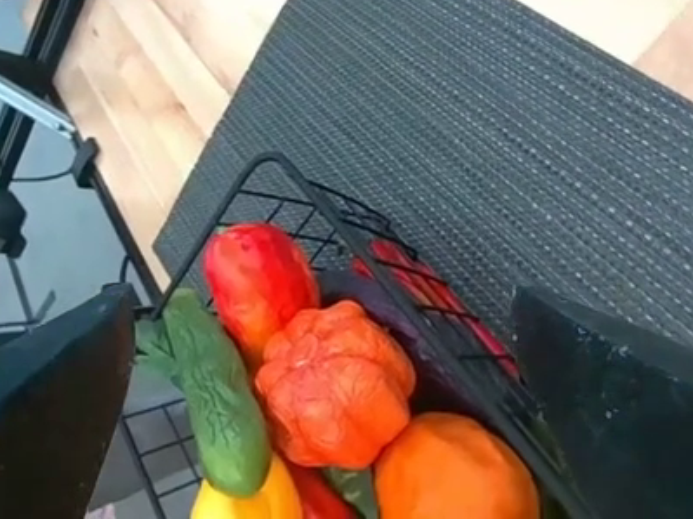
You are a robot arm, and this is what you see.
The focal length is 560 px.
[request] Work out how the tool tip must move in its own frame to touch the orange pumpkin at [336, 377].
[reply] It needs 1.6 cm to the right, 10.5 cm down and 11.7 cm forward.
[request] How far ahead, along the approach direction, is the red pepper at [261, 282] from the gripper fingers?
[reply] It's 17.2 cm.
[request] L/R offset to the green cucumber at [226, 400] from the tips?
[reply] Maybe 3.5 cm to the left.
[request] Lateral shift needed to align the end effector with the red pepper at [261, 282]?
[reply] I'd say 2.0 cm to the left.
[request] What's the approach-axis offset to the green cucumber at [226, 400] from the fingertips?
[reply] Roughly 11.9 cm.
